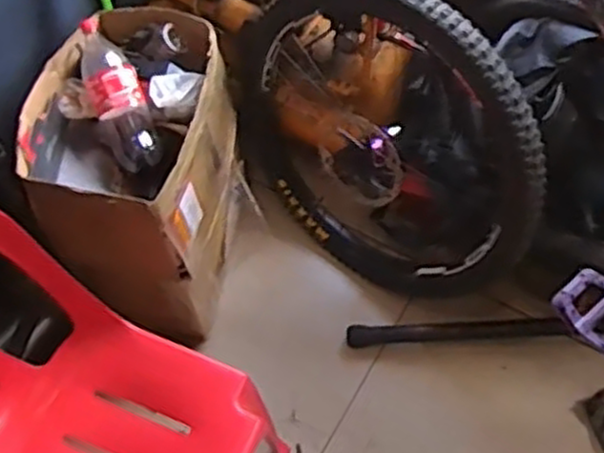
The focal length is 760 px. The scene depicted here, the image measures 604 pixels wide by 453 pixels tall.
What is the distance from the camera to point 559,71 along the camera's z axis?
1261 mm

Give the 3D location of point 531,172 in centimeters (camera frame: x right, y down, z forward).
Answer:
(37.3, -8.9, 123.8)

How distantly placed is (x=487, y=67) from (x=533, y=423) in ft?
2.396

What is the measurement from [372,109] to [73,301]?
0.749 metres

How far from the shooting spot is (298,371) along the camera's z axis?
1606 mm

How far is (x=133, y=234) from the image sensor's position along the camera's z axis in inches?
51.91

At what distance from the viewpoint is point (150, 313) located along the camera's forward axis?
143.4 centimetres

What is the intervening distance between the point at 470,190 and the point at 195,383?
0.705m

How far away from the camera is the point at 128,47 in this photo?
1481mm

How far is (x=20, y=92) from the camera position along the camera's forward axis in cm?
144.5

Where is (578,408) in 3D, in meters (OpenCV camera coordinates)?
(0.552, 0.364, 1.529)

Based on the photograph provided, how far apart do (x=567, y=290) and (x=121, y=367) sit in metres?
0.659

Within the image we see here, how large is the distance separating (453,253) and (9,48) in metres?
0.973

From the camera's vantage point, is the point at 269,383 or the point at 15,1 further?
the point at 269,383

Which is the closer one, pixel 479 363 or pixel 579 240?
pixel 579 240

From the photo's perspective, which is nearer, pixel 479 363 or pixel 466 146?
pixel 466 146

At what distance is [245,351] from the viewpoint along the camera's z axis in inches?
63.60

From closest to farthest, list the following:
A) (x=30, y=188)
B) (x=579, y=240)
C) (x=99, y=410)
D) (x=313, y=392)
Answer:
(x=99, y=410) < (x=30, y=188) < (x=579, y=240) < (x=313, y=392)

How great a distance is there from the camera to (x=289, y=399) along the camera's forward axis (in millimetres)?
1572

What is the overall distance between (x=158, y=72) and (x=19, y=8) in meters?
0.280

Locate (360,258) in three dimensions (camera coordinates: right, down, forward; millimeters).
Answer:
(130, 72, 1696)

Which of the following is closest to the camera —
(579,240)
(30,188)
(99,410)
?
(99,410)

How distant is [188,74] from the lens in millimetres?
1421
